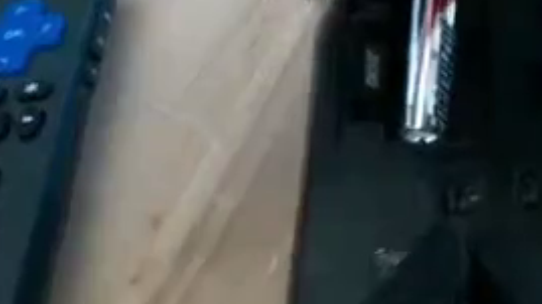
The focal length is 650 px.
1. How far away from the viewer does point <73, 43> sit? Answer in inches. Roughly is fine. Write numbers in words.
Eight inches
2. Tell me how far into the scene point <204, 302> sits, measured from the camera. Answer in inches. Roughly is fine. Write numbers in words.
Six inches
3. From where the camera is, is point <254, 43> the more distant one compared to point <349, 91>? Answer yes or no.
Yes
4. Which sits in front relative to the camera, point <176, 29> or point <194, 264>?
Point <194, 264>
